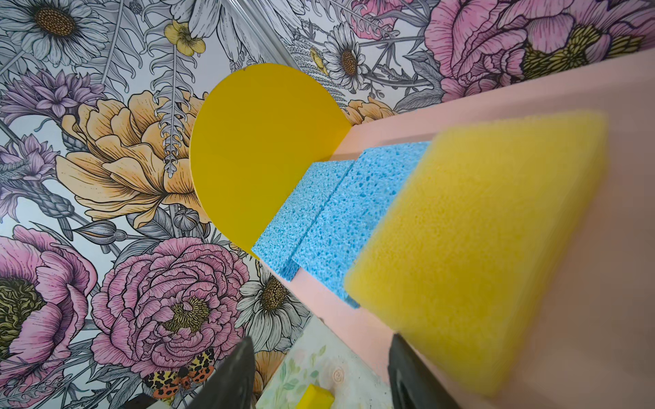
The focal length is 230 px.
- Hey, which is nearer the camera, the surface at (139, 63) or the smooth yellow sponge seen at (478, 230)?
a. the smooth yellow sponge seen at (478, 230)
b. the surface at (139, 63)
- a
- Which one is deeper in the image, the surface at (201, 126) or the surface at (84, 109)?
a. the surface at (201, 126)
b. the surface at (84, 109)
- b
- How far off is the surface at (88, 382) from whoever took this picture?
a. 26cm
b. 49cm
- b
- Is the surface at (490, 141) or the surface at (563, 67) the nearer one?
a. the surface at (563, 67)
b. the surface at (490, 141)
- b
- What's the distance from my viewpoint to the surface at (379, 153)?
a. 20cm
b. 38cm
c. 5cm
d. 10cm
- a
